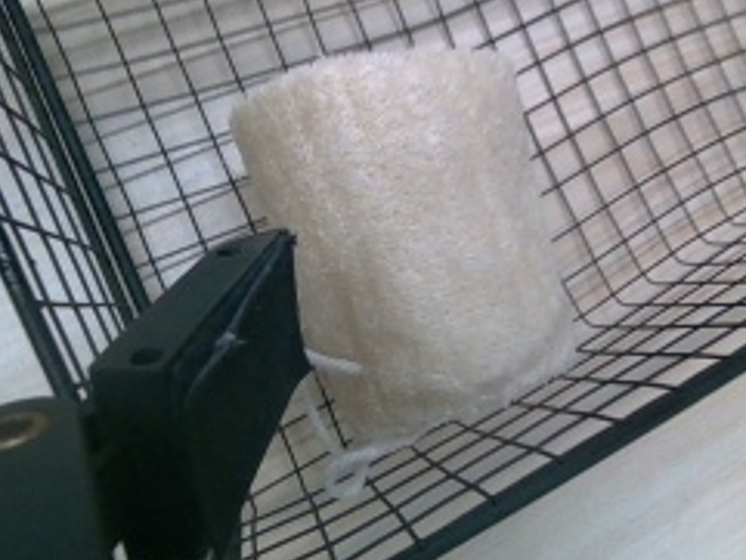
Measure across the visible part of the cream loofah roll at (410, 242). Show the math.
Real size ≈ 7.6 cm
Opposite edges: (357, 53), (460, 419)
Size in pixels = √((460 - 357)² + (419 - 53)²) = 380 px
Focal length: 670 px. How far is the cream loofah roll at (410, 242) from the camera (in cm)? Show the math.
Distance = focal length × real size / size in pixels = 670 × 7.6 / 380 = 13.4 cm
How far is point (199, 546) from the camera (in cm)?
6.8
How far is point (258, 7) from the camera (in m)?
0.189
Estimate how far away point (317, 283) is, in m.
0.137
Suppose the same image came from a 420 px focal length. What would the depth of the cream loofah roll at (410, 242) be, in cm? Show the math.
Distance = focal length × real size / size in pixels = 420 × 7.6 / 380 = 8.4 cm
